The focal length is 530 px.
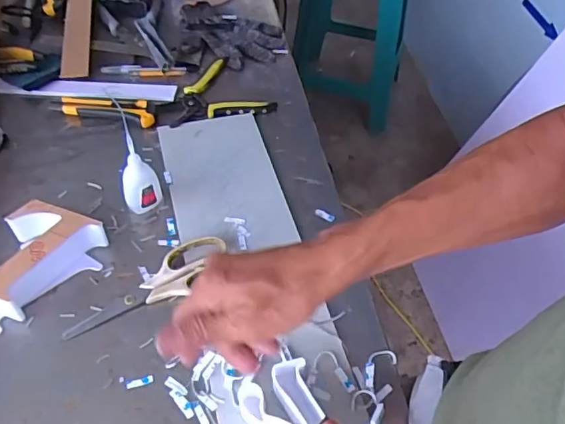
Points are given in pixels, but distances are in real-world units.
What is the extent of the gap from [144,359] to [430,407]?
28.4 centimetres

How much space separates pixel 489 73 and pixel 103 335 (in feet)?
6.26

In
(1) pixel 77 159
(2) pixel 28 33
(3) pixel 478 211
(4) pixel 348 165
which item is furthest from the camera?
(4) pixel 348 165

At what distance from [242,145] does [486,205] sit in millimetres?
413

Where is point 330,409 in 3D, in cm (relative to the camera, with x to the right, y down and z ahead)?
(4.6, 18.9, 50.6)

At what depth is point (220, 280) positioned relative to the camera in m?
0.36

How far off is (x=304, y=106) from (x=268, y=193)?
204 millimetres

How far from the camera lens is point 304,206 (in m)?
0.68

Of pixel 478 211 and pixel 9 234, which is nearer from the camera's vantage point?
pixel 478 211

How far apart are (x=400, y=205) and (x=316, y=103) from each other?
4.809 feet

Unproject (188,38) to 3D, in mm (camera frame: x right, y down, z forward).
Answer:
(-153, -282, 863)

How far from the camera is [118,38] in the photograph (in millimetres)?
861

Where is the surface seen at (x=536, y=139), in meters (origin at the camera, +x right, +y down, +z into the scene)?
(0.185, -0.053, 0.383)

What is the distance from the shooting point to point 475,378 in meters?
0.38

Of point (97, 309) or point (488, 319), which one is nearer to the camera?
point (97, 309)

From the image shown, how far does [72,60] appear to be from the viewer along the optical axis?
0.81m

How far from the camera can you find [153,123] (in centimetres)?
74.8

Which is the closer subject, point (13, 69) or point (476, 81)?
point (13, 69)

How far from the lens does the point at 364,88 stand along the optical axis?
189.8 centimetres

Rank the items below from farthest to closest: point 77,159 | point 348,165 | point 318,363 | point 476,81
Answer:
point 476,81 > point 348,165 > point 77,159 > point 318,363

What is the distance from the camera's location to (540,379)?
29.7 centimetres

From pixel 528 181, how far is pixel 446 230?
6.8 cm

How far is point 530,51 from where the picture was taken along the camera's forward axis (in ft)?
6.62
